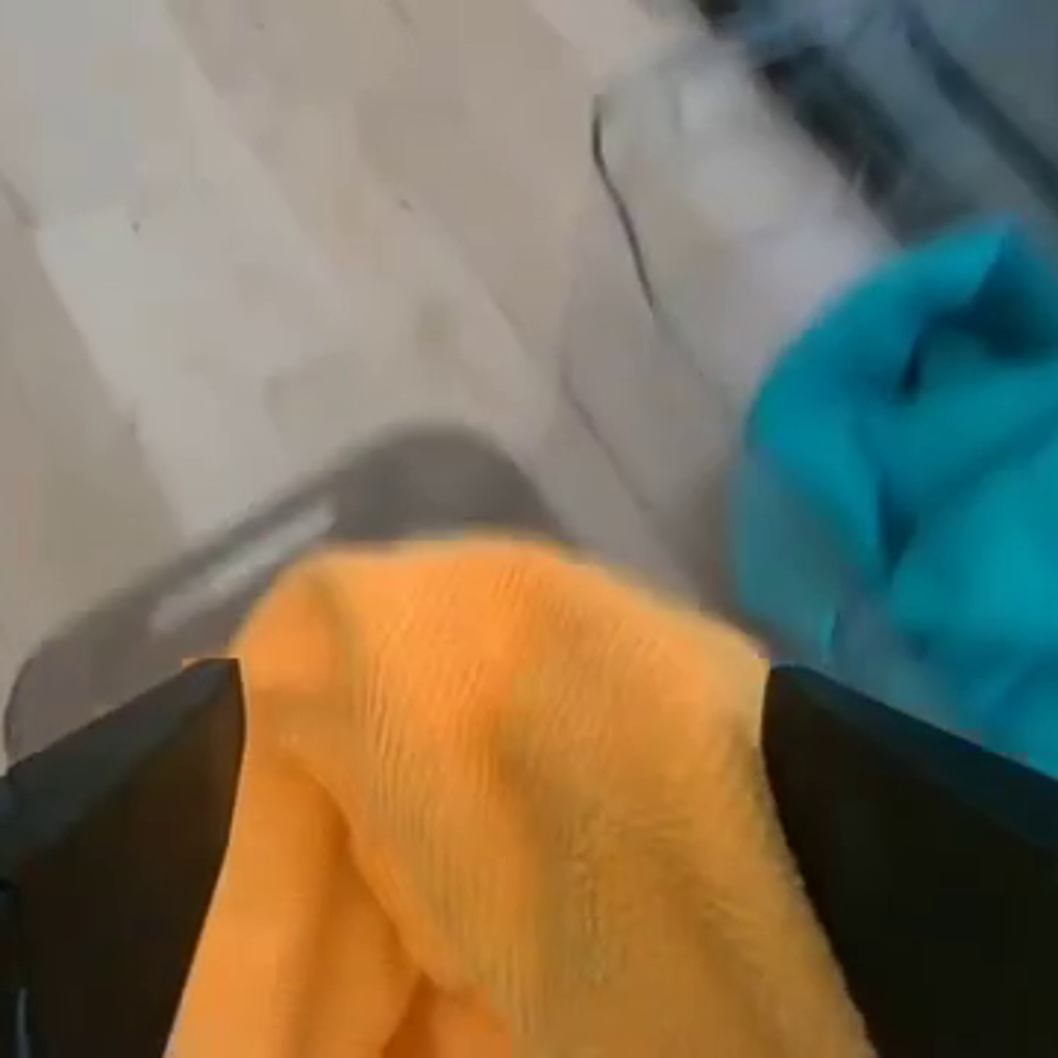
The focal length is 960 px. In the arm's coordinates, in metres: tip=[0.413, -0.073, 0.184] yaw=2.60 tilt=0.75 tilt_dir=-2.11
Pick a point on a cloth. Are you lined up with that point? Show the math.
Cloth: pixel (1041, 518)
Where the gripper would land if lowered straight down: (501, 730)
Offset right in the image ≈ 0.154 m
Offset up in the image ≈ 0.075 m
Image right, in the arm's axes = (cos(yaw), sin(yaw)) = (cos(2.60), sin(2.60)) = (-0.857, 0.516)
Image up, in the arm's axes = (-sin(yaw), cos(yaw)) = (-0.516, -0.857)
Move = offset right × image right + offset up × image up = 0.154 × (-0.857, 0.516) + 0.075 × (-0.516, -0.857) = (-0.171, 0.015) m
Target = tip + move = (0.413, -0.073) + (-0.171, 0.015) = (0.242, -0.058) m
Length of the move = √((-0.171)² + 0.015²) = 0.172 m
Lined up (within 0.02 m)? 0.172 ≥ 0.02, so no
